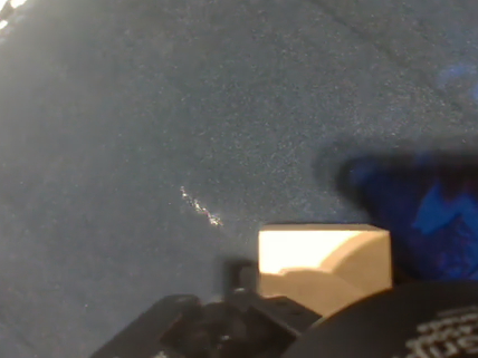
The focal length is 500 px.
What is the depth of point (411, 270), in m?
0.24
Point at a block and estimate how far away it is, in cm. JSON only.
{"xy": [324, 261], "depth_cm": 19.6}
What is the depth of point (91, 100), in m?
0.26
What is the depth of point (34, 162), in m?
0.26
